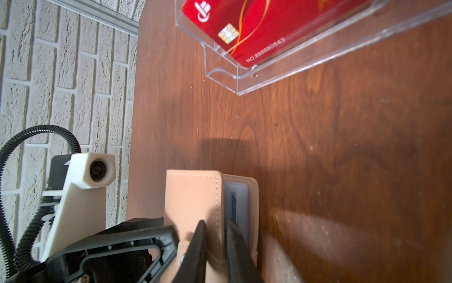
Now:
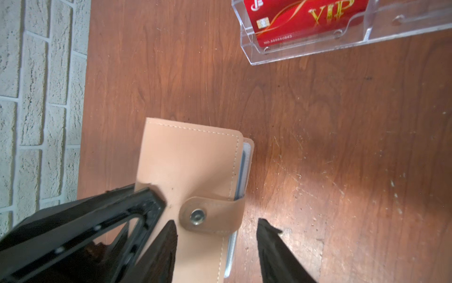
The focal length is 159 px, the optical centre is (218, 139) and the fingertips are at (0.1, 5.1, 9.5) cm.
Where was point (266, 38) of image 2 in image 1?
[246, 53]
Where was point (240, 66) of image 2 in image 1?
[227, 98]
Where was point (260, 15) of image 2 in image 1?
[219, 25]
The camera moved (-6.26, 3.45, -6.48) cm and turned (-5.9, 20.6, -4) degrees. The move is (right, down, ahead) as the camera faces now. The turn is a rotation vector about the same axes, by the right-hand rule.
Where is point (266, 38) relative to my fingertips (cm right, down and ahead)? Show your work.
In image 1: (246, 53)
Lens distortion: small
Corrected for the turn = (246, 53) rotated by (5.9, -20.6, 4) degrees = (195, 31)
Shift in x = 195 − 266 = -71 px
Pixels from centre = 195 − 218 = -23 px
Depth = (focal length × move right − pixels from centre × move ahead) / shift = (159 × (-6.26) − (-23) × (-6.48)) / (-71) = (-995.34 − 149.04) / (-71) = -1144.38 / (-71) = 16.1 cm
Right of the camera ≈ 4.9 cm
Down from the camera ≈ -9.5 cm
From the fingertips = (right, down, depth) − fingertips = (4.9, -9.5, 16.1) − (0.1, 5.1, 9.5) = (4.8, -14.6, 6.6) cm
Between the fingers? no
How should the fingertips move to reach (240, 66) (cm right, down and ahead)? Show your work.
In image 1: (227, 98)
Lens distortion: small
Corrected for the turn = (227, 98) rotated by (5.9, -20.6, 4) degrees = (171, 76)
Shift in x = 171 − 240 = -69 px
Pixels from centre = 171 − 218 = -47 px
Depth = (focal length × move right − pixels from centre × move ahead) / shift = (159 × (-6.26) − (-47) × (-6.48)) / (-69) = (-995.34 − 304.56) / (-69) = -1299.9 / (-69) = 18.8 cm
Right of the camera ≈ 2.6 cm
Down from the camera ≈ -8.1 cm
From the fingertips = (right, down, depth) − fingertips = (2.6, -8.1, 18.8) − (0.1, 5.1, 9.5) = (2.5, -13.2, 9.3) cm
Between the fingers? no
